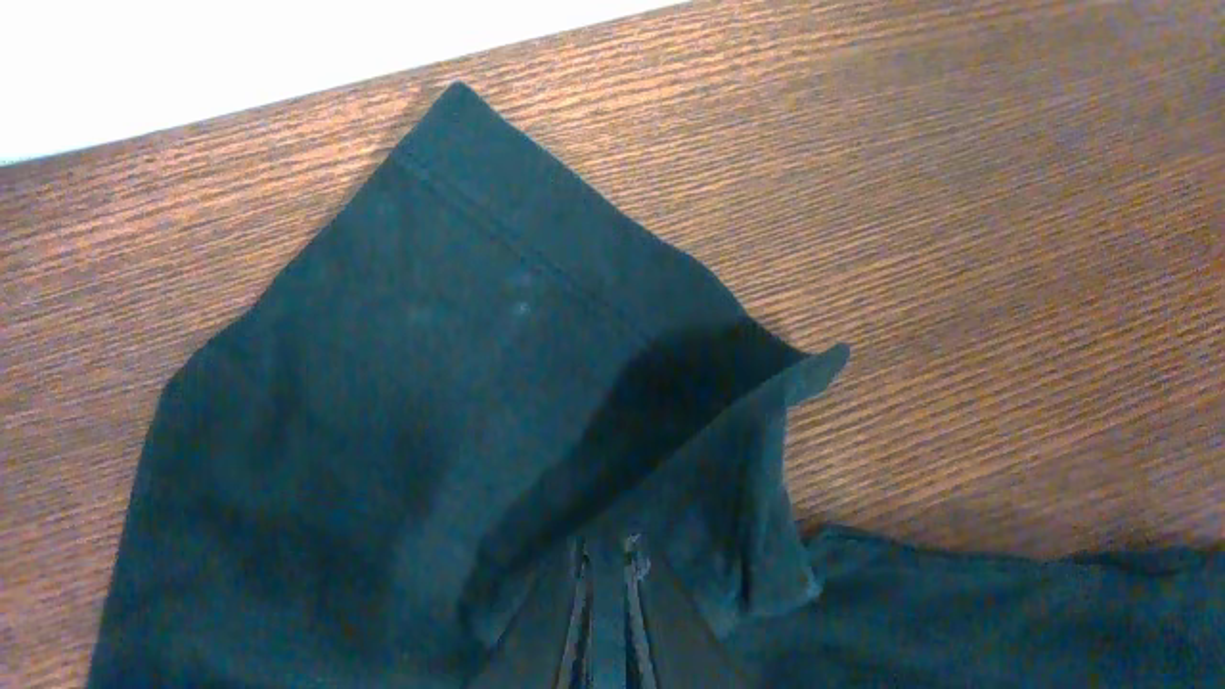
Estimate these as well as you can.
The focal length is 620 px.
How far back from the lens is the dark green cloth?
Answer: roughly 14.9 cm
